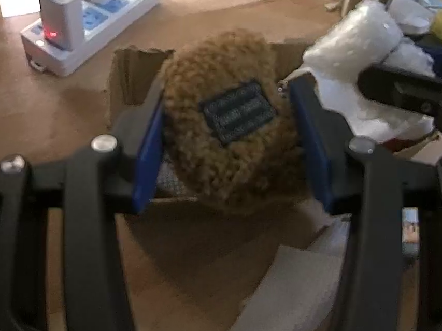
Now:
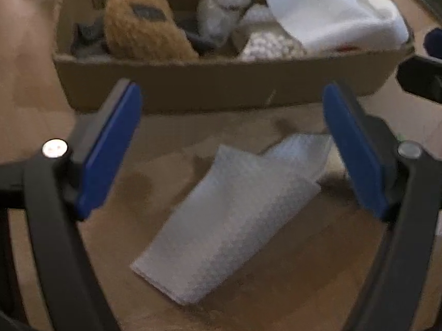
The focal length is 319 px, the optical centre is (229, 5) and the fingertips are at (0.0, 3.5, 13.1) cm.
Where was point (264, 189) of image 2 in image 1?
[323, 278]
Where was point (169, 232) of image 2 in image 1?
[242, 323]
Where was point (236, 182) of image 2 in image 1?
[297, 275]
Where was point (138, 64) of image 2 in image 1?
[209, 195]
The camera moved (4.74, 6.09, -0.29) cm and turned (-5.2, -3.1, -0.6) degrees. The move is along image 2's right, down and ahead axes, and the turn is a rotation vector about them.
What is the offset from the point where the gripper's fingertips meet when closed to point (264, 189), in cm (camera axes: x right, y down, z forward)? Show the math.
In image 1: (323, 278)
Lens distortion: too large to triangulate
Estimated depth ≈ 15.4 cm
Right of the camera ≈ 1.9 cm
Down from the camera ≈ 10.2 cm
Offset = (right, down, depth) - fingertips = (1.9, 10.2, 15.4) - (0.0, 3.5, 13.1) = (1.9, 6.7, 2.3) cm
Between the fingers? no
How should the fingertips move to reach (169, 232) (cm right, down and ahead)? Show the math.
In image 1: (242, 323)
Lens distortion: too large to triangulate
Estimated depth ≈ 14.3 cm
Right of the camera ≈ -3.4 cm
Down from the camera ≈ 12.8 cm
Offset = (right, down, depth) - fingertips = (-3.4, 12.8, 14.3) - (0.0, 3.5, 13.1) = (-3.4, 9.3, 1.2) cm
Between the fingers? no
